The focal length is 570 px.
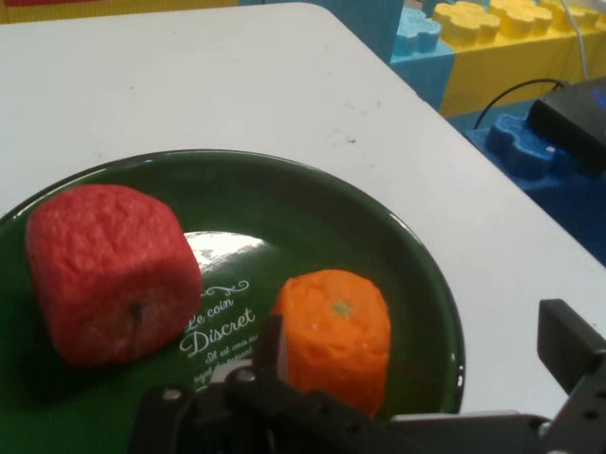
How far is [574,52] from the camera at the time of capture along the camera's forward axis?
1.294 metres

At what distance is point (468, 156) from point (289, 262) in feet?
0.586

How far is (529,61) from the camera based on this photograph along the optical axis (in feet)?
4.074

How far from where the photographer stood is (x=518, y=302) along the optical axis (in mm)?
318

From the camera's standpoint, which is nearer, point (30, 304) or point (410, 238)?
point (30, 304)

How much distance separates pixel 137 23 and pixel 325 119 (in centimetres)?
20.9

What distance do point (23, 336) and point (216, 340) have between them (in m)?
0.085

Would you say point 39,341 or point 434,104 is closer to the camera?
point 39,341

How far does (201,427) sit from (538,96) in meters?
1.363

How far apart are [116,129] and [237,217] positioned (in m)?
0.128

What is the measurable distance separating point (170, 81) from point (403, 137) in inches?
7.30

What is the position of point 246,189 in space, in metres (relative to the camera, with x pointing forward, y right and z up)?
(0.329, -0.033, 0.021)

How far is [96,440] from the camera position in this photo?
0.761 ft

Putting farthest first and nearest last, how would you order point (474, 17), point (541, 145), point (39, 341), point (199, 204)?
1. point (474, 17)
2. point (541, 145)
3. point (199, 204)
4. point (39, 341)

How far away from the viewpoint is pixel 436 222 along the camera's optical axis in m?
0.360

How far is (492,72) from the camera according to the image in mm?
1205

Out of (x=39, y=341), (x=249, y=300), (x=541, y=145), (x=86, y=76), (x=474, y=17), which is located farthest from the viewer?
(x=474, y=17)

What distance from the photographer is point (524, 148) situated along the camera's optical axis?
0.827 metres

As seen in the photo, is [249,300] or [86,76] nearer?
[249,300]

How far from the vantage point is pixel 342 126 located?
0.430m

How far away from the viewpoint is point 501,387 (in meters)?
0.276

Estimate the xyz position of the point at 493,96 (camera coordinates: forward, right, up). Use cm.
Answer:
(125.9, 41.4, 28.4)

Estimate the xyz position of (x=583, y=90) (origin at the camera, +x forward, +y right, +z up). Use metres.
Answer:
(0.889, 0.430, 0.210)
